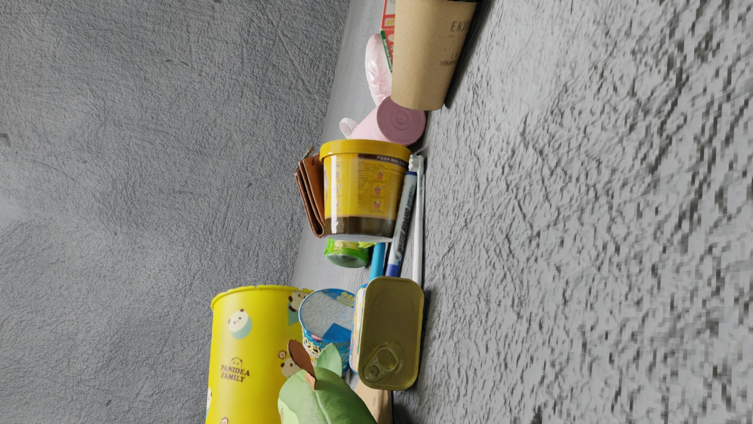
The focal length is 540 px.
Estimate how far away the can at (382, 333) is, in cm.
53.2
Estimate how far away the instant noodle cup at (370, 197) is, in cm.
68.4
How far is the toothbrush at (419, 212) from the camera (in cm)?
58.8
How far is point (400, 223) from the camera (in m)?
0.637
